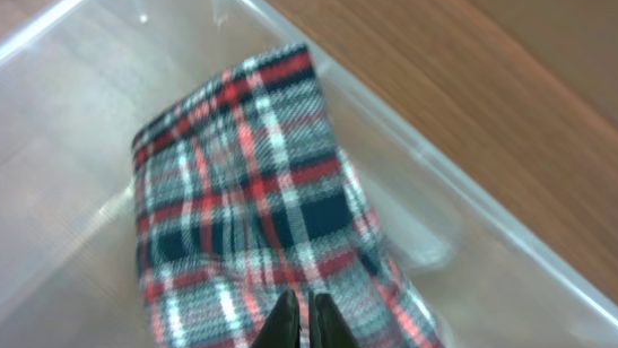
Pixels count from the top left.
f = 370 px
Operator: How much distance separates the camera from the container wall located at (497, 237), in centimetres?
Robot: about 28.6 centimetres
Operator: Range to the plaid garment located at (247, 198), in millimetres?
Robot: about 144 millimetres
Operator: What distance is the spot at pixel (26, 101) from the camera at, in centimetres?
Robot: about 25.3 centimetres
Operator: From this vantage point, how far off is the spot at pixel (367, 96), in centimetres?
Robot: about 29.7 centimetres
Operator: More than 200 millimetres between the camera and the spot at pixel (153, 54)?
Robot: yes
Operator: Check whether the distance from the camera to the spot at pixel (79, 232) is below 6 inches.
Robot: no
